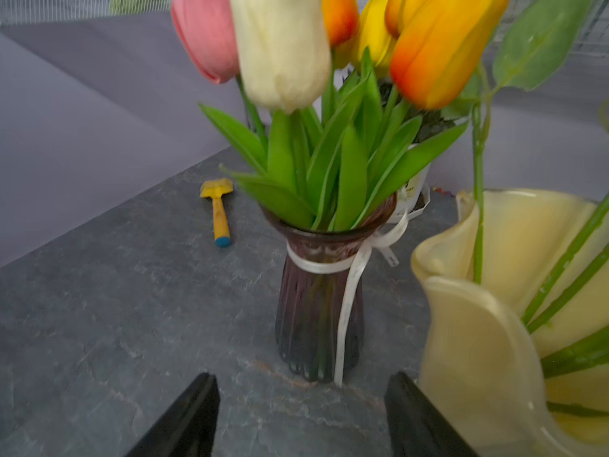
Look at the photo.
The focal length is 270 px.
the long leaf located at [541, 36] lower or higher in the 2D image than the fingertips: Higher
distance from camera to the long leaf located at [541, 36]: 5.4 inches
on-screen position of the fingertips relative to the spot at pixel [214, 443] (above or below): Above
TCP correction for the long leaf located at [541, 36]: Right 4.7 inches, up 4.4 inches
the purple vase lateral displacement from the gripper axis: Right 0.3 inches
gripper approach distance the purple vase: 4.4 inches
